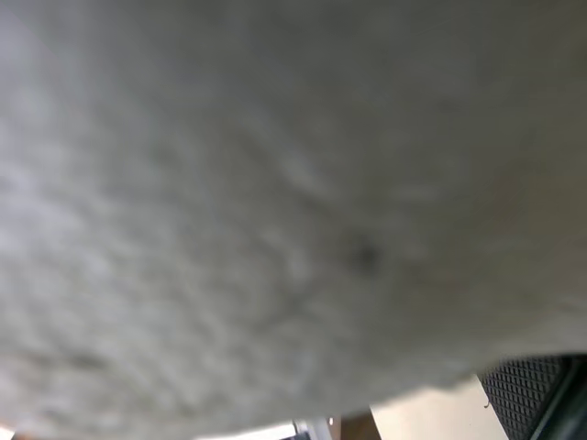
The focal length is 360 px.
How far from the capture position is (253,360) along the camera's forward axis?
0.061 metres

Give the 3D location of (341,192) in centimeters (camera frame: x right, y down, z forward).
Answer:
(0.6, -0.4, 4.8)

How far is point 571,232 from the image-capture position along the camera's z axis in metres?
0.050

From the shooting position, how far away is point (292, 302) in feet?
0.183

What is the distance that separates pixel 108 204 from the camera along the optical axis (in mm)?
46

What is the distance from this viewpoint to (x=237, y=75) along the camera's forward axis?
43mm

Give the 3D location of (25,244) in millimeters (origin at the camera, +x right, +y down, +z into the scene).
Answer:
(-33, 3, 44)

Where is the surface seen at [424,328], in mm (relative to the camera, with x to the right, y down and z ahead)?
(20, 17, 56)

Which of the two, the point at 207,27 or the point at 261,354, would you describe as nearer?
the point at 207,27

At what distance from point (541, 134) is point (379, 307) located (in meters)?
0.031

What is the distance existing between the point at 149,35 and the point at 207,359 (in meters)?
0.049

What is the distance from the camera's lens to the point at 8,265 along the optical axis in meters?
0.043

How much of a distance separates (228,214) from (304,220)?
0.010 m

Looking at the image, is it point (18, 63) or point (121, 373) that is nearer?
point (18, 63)

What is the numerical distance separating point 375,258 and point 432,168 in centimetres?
1.4

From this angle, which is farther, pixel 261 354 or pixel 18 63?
pixel 261 354

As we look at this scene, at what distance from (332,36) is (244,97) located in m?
0.013

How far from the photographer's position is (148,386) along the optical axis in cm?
6.1

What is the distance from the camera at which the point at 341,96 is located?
45 mm

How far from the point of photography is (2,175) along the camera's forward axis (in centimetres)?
3.8
